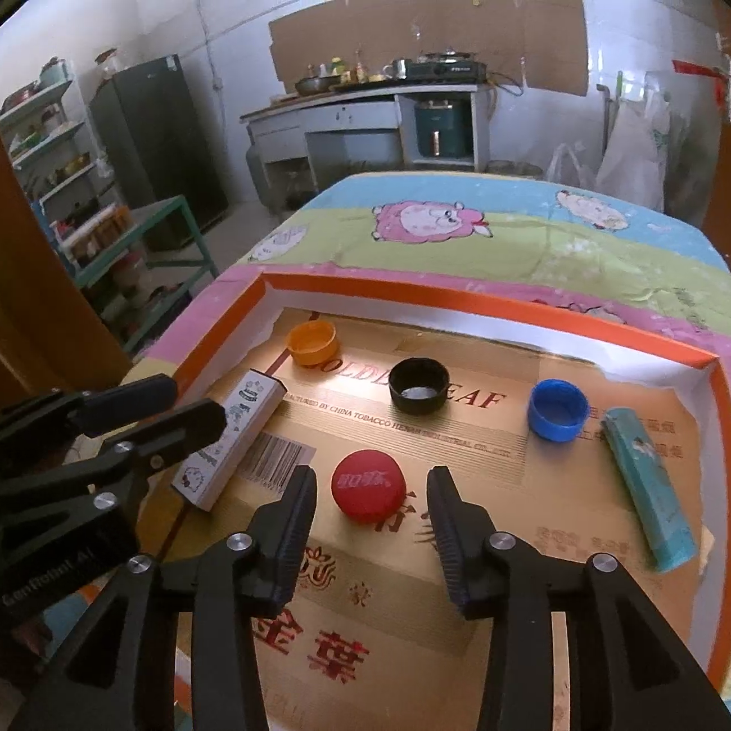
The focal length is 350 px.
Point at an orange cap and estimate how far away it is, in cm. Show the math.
Pixel: (311, 341)
Opposite edges: (290, 352), (336, 333)
Span in the image = √((336 - 290)² + (352 - 333)²) = 50 px
True span ≈ 2.9 cm
Depth = focal length × true span / span in the image = 350 × 2.9 / 50 = 20.3 cm
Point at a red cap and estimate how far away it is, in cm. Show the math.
Pixel: (367, 486)
Opposite edges: (347, 456), (390, 517)
Span in the image = √((390 - 347)² + (517 - 456)²) = 75 px
True span ≈ 3.0 cm
Depth = focal length × true span / span in the image = 350 × 3.0 / 75 = 14.0 cm
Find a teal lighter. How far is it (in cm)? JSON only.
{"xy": [648, 486], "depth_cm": 10.8}
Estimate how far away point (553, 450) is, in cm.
14.2
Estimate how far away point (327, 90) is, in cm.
115.8
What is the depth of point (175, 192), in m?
1.880
